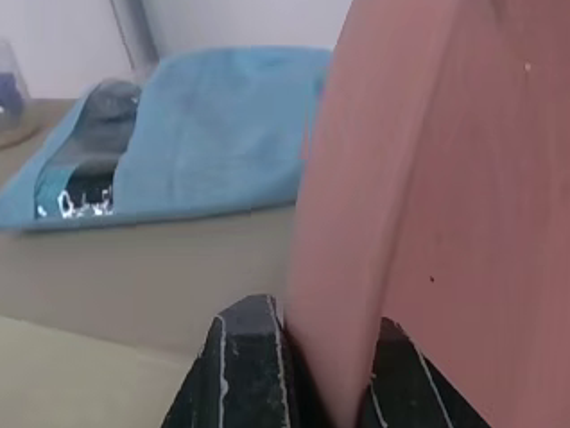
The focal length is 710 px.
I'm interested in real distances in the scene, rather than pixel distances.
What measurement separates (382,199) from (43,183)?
1.883ft

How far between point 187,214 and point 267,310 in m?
0.483

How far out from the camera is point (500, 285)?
0.164 m

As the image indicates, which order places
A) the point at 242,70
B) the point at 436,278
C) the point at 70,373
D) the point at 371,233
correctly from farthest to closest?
the point at 242,70
the point at 70,373
the point at 436,278
the point at 371,233

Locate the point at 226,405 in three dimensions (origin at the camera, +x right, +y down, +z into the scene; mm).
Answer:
(-5, 18, 64)

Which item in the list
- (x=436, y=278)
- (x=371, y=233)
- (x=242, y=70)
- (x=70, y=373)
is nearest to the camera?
(x=371, y=233)

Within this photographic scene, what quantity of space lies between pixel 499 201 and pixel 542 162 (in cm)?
2.3

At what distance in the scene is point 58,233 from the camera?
1.988ft

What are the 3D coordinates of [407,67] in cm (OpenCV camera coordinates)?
(1.1, -1.4, 6.8)

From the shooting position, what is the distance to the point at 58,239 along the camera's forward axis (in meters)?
0.597

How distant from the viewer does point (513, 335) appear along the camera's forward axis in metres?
0.173

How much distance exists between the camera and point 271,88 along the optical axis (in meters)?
0.601

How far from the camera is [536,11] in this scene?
15.4 cm

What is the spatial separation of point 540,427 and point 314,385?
136mm

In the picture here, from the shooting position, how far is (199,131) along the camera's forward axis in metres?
0.599

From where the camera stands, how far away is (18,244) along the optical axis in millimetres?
603

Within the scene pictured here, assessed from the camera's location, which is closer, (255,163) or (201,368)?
(201,368)

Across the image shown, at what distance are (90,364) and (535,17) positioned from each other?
0.367 metres

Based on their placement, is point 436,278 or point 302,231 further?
point 436,278

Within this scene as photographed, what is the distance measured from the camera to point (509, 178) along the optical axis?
16.0 centimetres

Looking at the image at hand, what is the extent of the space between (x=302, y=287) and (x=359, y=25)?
3.0 cm

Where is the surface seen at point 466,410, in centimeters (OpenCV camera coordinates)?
(1.7, 1.9, 6.7)

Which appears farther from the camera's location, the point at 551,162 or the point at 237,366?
the point at 551,162
